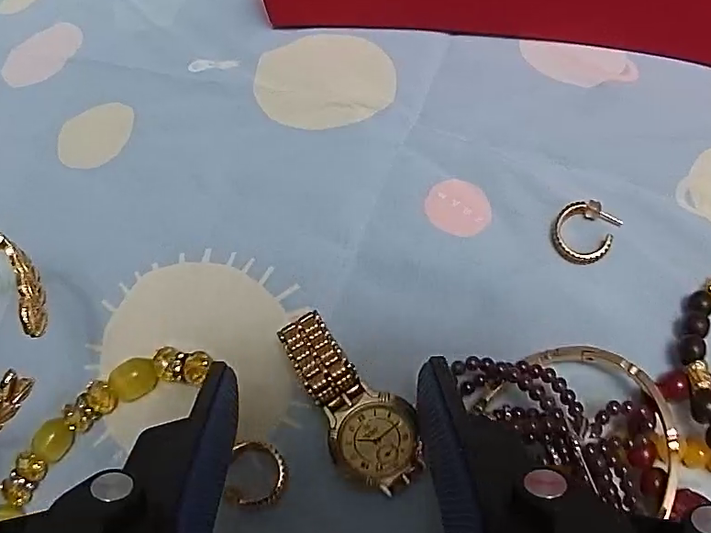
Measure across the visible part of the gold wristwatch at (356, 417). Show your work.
True span ≈ 4.5 cm
Edges: (282, 343), (413, 474)
Span in the image = √((413 - 282)² + (474 - 343)²) = 185 px
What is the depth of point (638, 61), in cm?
17.7
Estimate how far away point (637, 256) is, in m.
0.142
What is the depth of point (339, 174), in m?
0.172
